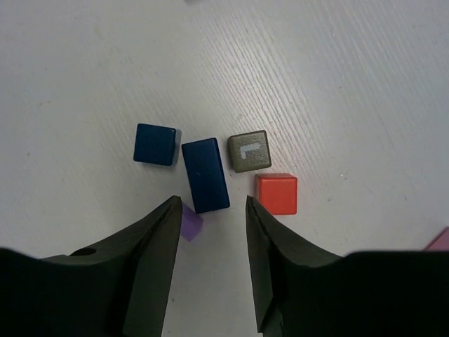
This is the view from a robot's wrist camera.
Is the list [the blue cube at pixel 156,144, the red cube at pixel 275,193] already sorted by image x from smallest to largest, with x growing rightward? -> Yes.
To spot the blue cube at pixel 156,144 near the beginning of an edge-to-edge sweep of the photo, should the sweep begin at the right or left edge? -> Left.
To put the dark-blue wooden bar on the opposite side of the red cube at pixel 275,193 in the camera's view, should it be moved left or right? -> Right.
